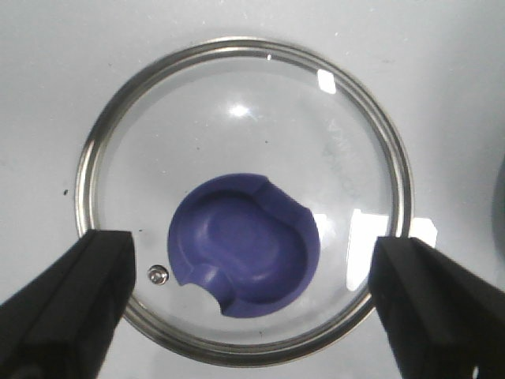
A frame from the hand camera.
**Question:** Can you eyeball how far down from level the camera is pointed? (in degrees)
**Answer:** 78

